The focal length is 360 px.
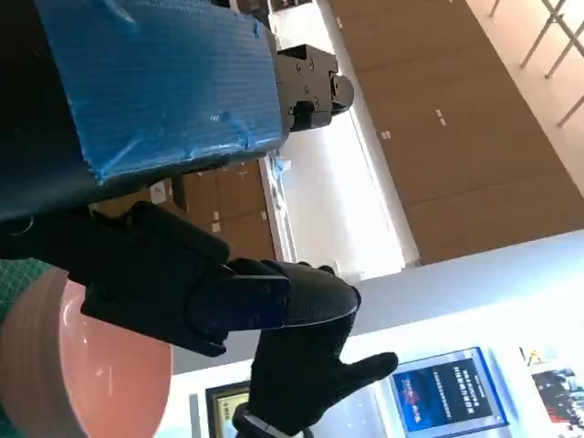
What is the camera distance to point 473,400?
1.07 metres

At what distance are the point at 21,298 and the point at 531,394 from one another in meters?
1.33

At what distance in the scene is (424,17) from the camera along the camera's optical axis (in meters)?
2.49

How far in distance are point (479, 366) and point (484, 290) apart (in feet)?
0.86

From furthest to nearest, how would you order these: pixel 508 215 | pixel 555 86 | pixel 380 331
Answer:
1. pixel 555 86
2. pixel 508 215
3. pixel 380 331

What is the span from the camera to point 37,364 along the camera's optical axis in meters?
0.26

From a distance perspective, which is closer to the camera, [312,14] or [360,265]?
[360,265]

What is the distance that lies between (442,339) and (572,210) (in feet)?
4.02

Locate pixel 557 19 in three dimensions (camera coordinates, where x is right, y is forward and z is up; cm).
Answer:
(194.5, 258.7, 146.8)

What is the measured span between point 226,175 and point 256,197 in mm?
241

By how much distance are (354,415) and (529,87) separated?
256.0 centimetres

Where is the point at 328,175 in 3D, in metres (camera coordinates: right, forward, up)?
(0.259, 2.433, 0.310)

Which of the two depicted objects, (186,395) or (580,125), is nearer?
(186,395)

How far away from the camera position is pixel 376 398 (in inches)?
44.52

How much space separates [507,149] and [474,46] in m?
0.82

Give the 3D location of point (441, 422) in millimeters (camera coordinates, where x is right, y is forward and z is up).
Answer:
(450, 1060, -603)

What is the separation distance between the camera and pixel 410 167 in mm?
2019

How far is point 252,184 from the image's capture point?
208.9 centimetres

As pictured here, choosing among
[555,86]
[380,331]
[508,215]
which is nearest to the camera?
[380,331]

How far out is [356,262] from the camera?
84.18 inches

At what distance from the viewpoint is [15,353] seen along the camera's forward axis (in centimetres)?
27.8

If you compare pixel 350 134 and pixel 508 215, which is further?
pixel 350 134

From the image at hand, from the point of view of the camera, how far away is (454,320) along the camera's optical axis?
3.366 ft
